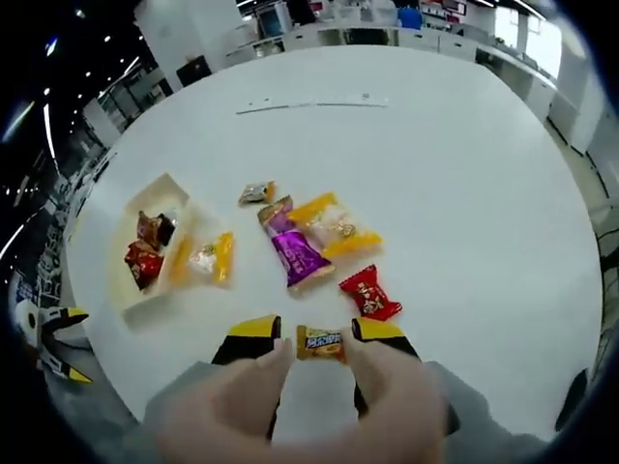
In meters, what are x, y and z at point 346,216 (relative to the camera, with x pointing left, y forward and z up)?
(-0.028, 0.175, 0.015)

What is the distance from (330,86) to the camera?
1.119 feet

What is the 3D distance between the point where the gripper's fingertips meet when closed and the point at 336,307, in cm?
2.4

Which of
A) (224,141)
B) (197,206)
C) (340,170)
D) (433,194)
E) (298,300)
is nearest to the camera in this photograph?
(298,300)

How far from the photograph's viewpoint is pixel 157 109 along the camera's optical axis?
80.3cm

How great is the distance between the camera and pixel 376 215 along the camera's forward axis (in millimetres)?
183

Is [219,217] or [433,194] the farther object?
[219,217]

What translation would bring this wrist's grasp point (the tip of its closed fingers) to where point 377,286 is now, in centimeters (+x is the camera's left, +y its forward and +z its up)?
(-3.5, 1.7, 1.6)

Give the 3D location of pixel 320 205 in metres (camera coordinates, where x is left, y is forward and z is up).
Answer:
(-0.006, 0.182, 0.025)

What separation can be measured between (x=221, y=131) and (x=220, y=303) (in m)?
0.313

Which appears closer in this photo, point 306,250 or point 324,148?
point 306,250

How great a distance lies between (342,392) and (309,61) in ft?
2.455

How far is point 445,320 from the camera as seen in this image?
5.00 inches

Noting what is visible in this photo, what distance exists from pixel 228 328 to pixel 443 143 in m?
0.317

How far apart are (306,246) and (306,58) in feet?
2.273

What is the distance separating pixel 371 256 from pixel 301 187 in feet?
0.344

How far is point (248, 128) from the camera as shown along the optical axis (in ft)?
1.020

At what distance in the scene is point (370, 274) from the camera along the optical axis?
15.0cm

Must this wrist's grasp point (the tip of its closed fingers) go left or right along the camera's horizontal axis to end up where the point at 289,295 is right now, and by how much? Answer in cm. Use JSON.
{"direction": "left", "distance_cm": 3.1}

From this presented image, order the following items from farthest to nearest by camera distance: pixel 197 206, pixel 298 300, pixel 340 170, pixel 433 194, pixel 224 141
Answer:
pixel 224 141 > pixel 197 206 > pixel 340 170 > pixel 433 194 > pixel 298 300

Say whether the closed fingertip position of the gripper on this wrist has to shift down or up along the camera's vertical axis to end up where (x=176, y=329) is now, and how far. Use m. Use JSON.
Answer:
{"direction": "down", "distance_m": 0.043}

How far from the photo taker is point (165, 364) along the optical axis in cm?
14.4

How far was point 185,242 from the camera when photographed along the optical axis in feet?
0.655

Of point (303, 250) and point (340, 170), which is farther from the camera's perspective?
point (340, 170)

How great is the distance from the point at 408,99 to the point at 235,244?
0.352 meters

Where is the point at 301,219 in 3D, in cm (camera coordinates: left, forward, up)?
(1.1, 17.6, 1.2)

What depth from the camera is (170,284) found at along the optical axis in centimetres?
17.6
